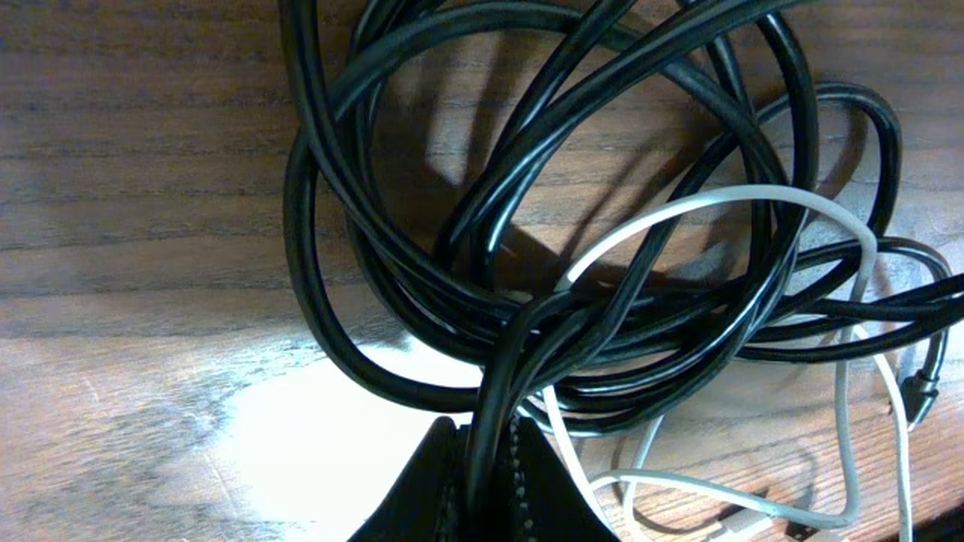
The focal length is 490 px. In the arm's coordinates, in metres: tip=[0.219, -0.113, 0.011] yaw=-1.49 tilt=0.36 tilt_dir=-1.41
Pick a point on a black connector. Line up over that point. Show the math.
Black connector: pixel (919, 389)
Where the gripper would land: (446, 375)
Gap right in the picture ~ 0.195 m
Gap up in the picture ~ -0.053 m
Picture right, in the arm's axes = (cos(yaw), sin(yaw)) = (cos(-1.49), sin(-1.49)) = (0.081, -0.997)
Picture up, in the arm's axes = (-sin(yaw), cos(yaw)) = (0.997, 0.081)
Move = gap right * picture right + gap up * picture up = 0.195 * (0.081, -0.997) + (-0.053) * (0.997, 0.081) = (-0.037, -0.199) m
Goal = tip + move = (0.219, -0.113) + (-0.037, -0.199) = (0.182, -0.312) m
Distance to move = sqrt((-0.037)**2 + (-0.199)**2) = 0.202 m
Lined up before moving (within 0.02 m)? 0.202 >= 0.02, so no
